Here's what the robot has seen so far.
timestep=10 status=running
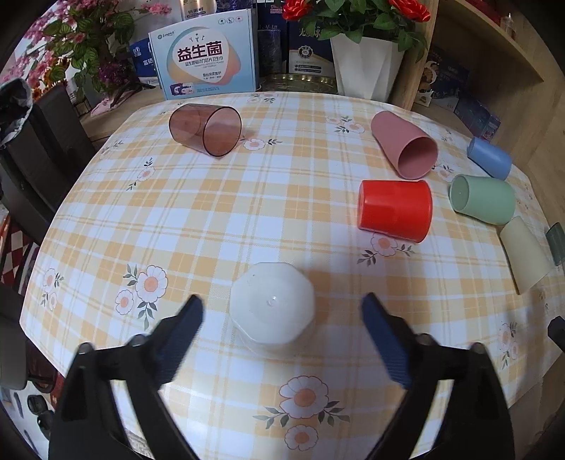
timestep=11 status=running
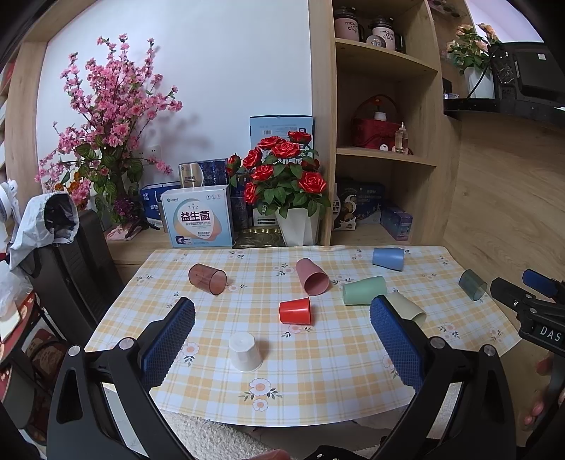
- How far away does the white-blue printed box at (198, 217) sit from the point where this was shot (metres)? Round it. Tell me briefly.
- Its depth is about 0.80 m.
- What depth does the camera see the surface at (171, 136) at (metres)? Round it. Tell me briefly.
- 0.91 m from the camera.
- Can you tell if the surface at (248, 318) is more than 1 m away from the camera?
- no
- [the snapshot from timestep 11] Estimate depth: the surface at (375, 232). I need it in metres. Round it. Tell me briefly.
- 0.95 m, roughly.
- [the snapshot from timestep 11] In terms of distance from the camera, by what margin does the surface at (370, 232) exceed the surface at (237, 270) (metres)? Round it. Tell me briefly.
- Depth difference is 0.29 m.
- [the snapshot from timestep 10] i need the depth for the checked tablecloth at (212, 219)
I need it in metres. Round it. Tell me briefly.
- 0.22 m from the camera.
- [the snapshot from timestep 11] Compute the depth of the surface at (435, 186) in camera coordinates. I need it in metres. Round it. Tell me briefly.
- Somewhere near 0.66 m.
